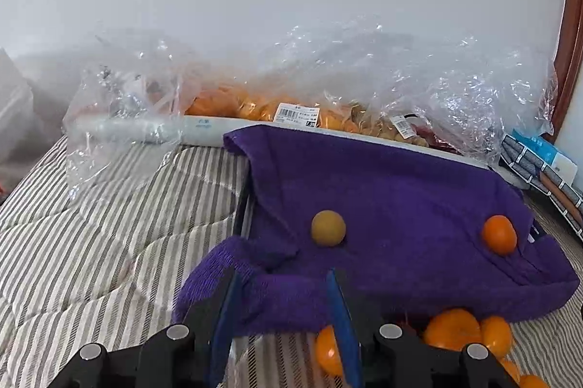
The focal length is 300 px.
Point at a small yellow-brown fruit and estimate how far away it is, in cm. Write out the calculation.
Location: (328, 227)
Endpoints: (328, 210), (328, 247)
Apparent size = 247 - 210 = 37 px
Actual size ≈ 2.7 cm
Depth = focal length × actual size / apparent size = 300 × 2.7 / 37 = 21.9 cm
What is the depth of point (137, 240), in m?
0.21
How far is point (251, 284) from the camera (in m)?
0.15
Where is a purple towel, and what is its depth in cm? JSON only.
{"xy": [390, 213], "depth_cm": 27.2}
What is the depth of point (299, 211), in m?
0.25
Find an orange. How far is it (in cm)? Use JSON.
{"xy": [499, 234], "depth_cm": 22.4}
